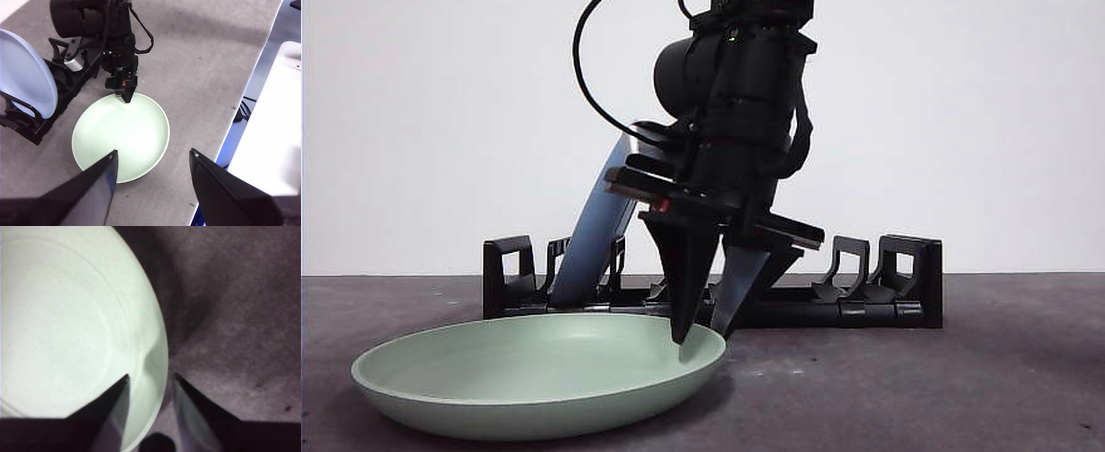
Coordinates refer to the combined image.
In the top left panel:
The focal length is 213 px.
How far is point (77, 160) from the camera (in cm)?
41.9
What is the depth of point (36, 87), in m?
0.463
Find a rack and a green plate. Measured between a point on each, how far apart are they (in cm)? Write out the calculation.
Rack: pixel (28, 127), depth ≈ 46.9 cm
Green plate: pixel (122, 136), depth ≈ 45.5 cm
Gap across the image ≈ 20.9 cm
Depth gap = 46.9 - 45.5 = 1.4 cm
Distance = √(gap across the image² + depth gap²) = √(20.9² + 1.4²) = 20.9 cm
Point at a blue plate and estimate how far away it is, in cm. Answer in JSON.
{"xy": [23, 70], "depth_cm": 45.1}
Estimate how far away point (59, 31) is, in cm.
32.7
